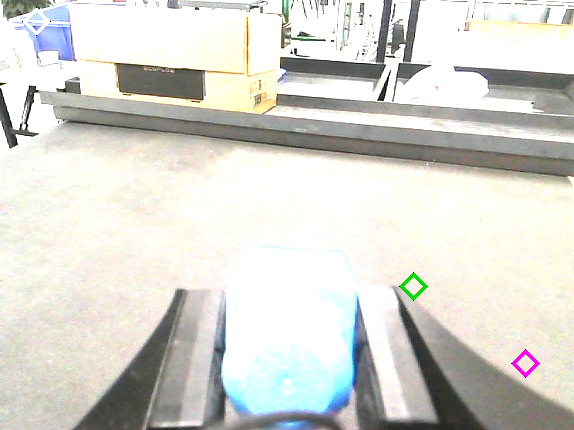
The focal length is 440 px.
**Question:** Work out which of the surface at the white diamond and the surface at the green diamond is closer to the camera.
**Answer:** the surface at the green diamond

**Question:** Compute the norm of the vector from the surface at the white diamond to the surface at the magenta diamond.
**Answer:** 1944 mm

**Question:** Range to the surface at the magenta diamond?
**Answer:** 540 mm

